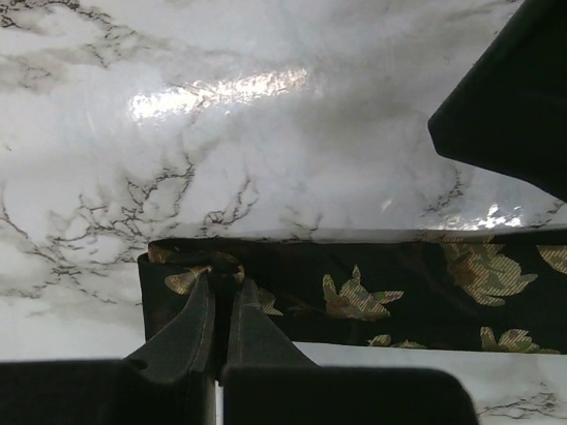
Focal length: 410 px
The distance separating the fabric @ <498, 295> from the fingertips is 10.1 centimetres.
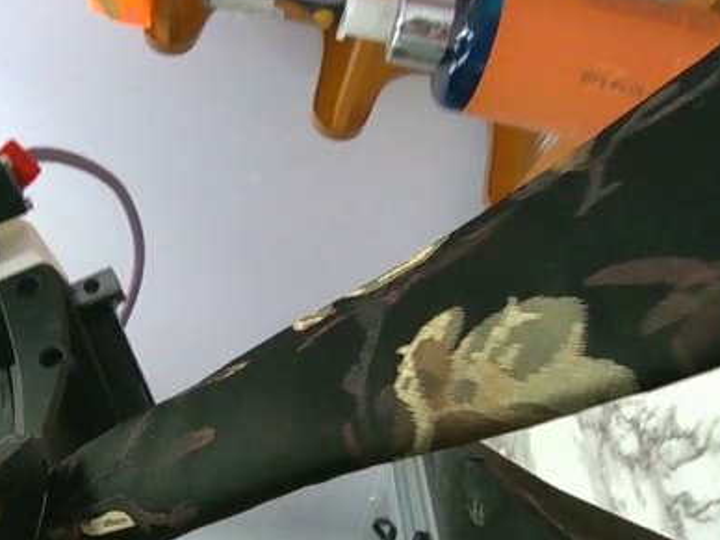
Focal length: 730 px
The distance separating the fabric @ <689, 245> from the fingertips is 9.8 centimetres.
